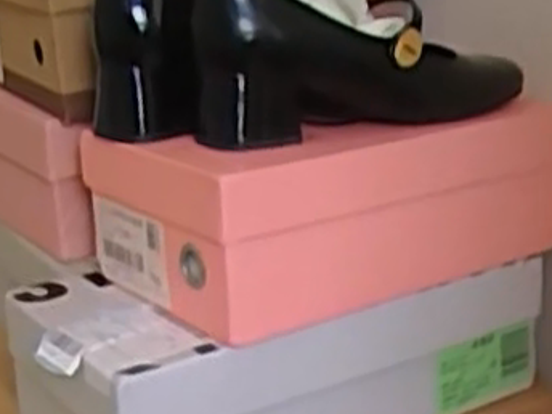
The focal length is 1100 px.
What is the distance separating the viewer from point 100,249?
2.406ft

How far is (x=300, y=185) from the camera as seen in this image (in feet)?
2.003

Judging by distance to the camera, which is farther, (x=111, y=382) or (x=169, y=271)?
(x=169, y=271)

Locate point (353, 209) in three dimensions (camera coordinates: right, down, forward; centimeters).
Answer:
(4.5, 0.1, 63.6)

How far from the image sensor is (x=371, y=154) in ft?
2.122

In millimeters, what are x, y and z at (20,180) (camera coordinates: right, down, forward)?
(-187, -19, 814)

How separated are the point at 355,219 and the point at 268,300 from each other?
0.070m

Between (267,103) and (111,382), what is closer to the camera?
(111,382)

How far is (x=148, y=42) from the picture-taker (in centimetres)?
68.7

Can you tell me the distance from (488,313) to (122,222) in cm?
25.0

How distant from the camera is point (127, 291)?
27.78 inches

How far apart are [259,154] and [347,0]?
15.0 cm

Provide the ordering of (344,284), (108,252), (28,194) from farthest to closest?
(28,194) → (108,252) → (344,284)

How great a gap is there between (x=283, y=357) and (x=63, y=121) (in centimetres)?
24.0

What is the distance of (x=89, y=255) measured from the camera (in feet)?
2.510

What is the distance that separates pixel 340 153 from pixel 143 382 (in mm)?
169

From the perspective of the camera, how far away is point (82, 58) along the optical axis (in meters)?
0.733

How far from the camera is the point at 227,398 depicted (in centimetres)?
62.1

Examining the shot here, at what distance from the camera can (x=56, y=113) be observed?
0.765 metres

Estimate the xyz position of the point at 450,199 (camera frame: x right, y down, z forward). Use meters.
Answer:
(0.110, -0.005, 0.689)

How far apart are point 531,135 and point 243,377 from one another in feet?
0.849

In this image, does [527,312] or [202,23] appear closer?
[202,23]

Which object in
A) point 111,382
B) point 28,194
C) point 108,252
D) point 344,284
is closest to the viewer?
point 111,382
